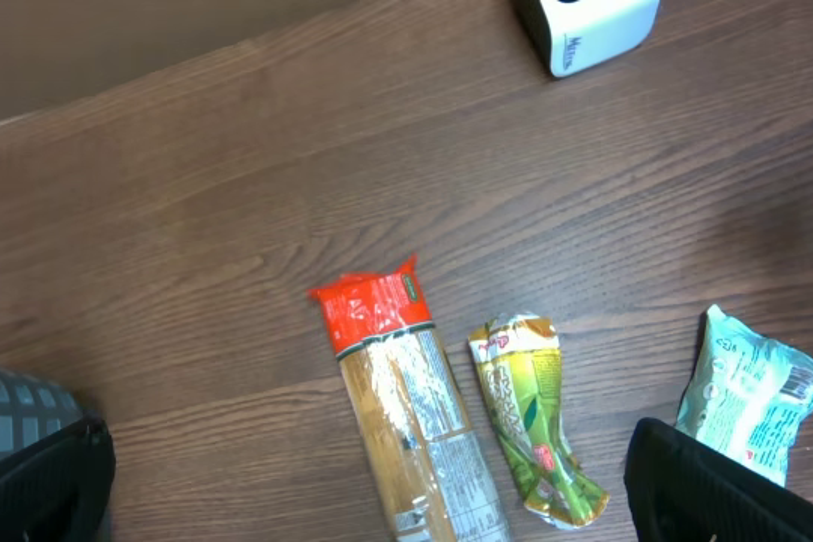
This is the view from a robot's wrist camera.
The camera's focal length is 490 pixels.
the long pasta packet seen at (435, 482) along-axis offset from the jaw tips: 7 inches.
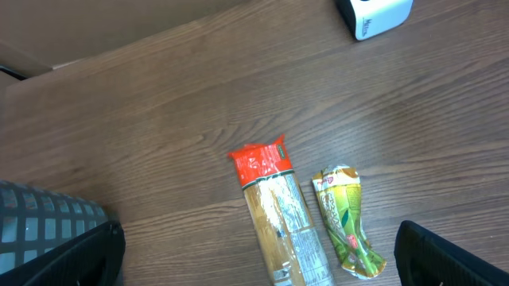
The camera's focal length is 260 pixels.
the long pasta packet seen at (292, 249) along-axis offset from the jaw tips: 7 inches.
